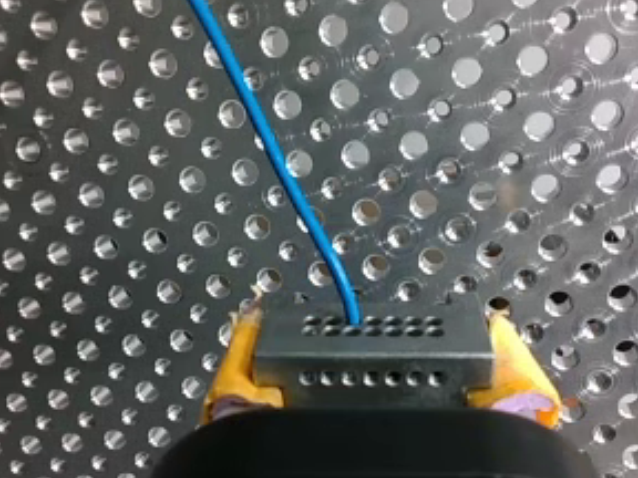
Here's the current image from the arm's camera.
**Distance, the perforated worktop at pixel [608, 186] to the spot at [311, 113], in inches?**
roughly 3.9 inches

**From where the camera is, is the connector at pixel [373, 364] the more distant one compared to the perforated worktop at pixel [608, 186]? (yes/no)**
no

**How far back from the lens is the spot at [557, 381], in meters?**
roughly 0.229 meters

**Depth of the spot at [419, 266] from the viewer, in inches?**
roughly 9.0 inches

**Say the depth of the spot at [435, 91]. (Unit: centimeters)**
roughly 21.3 centimeters

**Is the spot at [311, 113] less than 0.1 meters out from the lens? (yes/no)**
no

